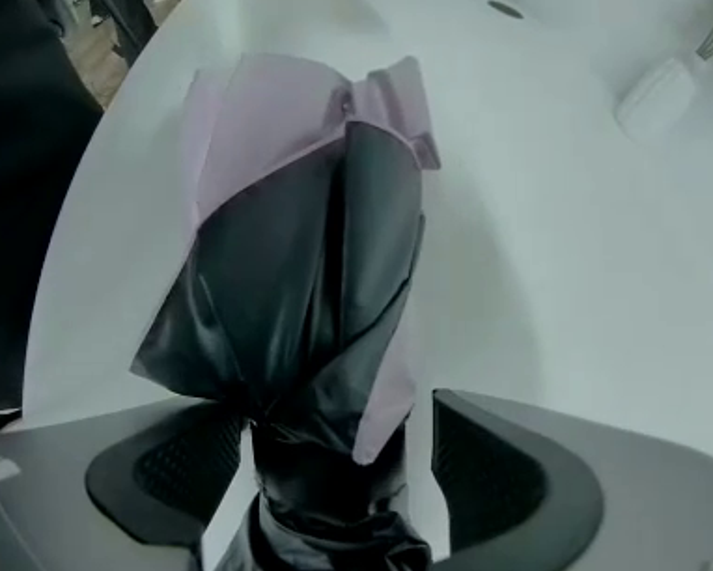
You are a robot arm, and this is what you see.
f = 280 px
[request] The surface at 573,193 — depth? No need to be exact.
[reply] roughly 18 cm
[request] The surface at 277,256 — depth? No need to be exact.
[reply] roughly 8 cm
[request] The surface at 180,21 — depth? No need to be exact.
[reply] roughly 21 cm
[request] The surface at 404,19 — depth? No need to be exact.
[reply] roughly 25 cm
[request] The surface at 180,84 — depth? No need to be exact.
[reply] roughly 17 cm
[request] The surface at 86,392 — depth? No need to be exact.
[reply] roughly 10 cm
